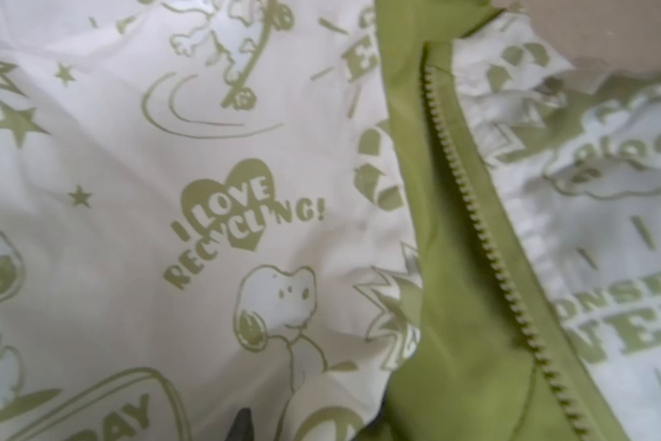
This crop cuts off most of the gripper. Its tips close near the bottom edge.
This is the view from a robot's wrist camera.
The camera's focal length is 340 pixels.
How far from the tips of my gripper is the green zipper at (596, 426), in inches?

Approx. 3.3 inches.

